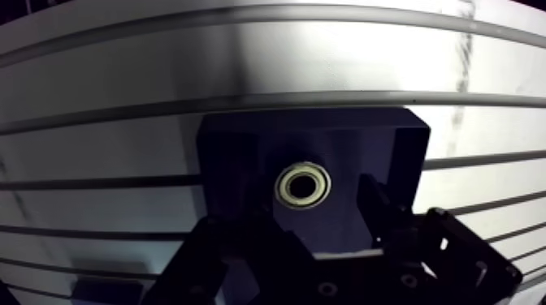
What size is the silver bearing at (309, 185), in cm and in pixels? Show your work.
Physical size ~ 3.3 cm
Endpoints: (275, 185), (331, 185)
Size in the image = 331 - 275 = 56 px
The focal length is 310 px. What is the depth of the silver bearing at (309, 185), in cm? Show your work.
Depth = focal length * physical size / size in the image = 310 * 3.3 / 56 = 18.3 cm
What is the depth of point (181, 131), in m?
0.182
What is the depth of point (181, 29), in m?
0.153
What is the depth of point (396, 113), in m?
0.169
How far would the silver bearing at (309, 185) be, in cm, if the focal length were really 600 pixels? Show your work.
Depth = focal length * physical size / size in the image = 600 * 3.3 / 56 = 35.4 cm
